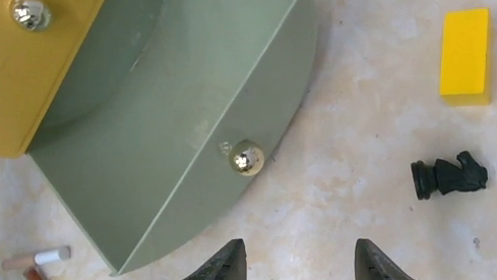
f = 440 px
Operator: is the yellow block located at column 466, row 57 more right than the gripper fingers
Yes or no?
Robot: Yes
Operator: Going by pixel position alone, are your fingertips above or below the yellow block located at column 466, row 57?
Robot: Below
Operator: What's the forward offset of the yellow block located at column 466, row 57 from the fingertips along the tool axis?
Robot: 13.7 centimetres
